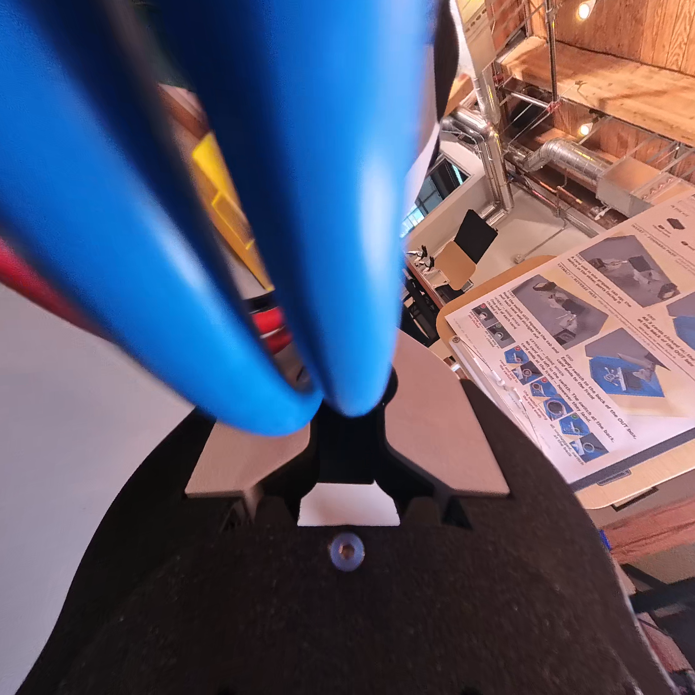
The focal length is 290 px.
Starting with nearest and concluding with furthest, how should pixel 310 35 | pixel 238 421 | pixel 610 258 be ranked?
pixel 310 35 → pixel 238 421 → pixel 610 258

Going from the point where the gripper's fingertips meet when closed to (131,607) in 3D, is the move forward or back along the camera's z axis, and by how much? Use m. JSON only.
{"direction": "back", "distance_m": 0.101}

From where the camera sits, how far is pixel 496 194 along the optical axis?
185.76 inches

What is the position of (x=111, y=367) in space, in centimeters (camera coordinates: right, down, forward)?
(-15.7, 1.4, 19.4)

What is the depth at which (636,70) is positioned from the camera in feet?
8.757

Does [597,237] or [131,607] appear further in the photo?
[597,237]

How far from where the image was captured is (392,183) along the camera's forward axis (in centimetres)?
3.9

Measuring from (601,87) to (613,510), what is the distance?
379.9 centimetres

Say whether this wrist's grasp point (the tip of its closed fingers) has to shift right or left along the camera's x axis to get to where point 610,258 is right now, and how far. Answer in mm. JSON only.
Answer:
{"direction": "right", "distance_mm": 409}

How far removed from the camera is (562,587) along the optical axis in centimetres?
4.9

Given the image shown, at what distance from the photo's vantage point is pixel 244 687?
1.45 inches

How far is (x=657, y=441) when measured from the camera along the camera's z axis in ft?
1.150

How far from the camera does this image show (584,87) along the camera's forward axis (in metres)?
2.906

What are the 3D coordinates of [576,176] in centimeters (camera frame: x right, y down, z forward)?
(284.4, -212.5, 362.2)

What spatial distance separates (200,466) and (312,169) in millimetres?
67

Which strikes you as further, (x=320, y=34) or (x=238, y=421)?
(x=238, y=421)

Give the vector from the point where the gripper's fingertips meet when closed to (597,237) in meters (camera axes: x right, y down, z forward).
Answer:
(0.404, -0.169, 0.326)

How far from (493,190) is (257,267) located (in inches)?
218.45

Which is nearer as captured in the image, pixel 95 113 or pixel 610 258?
pixel 95 113

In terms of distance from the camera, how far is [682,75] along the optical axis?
2.442 metres

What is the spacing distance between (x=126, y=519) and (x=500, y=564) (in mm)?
70

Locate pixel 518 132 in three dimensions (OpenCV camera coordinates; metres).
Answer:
(2.437, -3.060, 4.146)

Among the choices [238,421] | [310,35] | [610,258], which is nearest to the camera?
[310,35]

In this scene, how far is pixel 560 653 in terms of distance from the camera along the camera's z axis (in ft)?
0.129

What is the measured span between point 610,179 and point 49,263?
3993 millimetres

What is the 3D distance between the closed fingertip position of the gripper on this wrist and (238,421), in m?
0.097

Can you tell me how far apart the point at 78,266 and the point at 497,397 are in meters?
0.461
